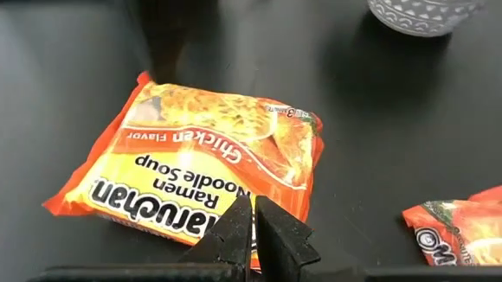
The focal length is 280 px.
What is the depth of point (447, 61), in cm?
23.1
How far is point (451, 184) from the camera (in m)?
0.182
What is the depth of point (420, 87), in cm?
22.0
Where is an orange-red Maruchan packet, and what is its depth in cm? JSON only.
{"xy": [196, 147], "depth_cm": 16.5}
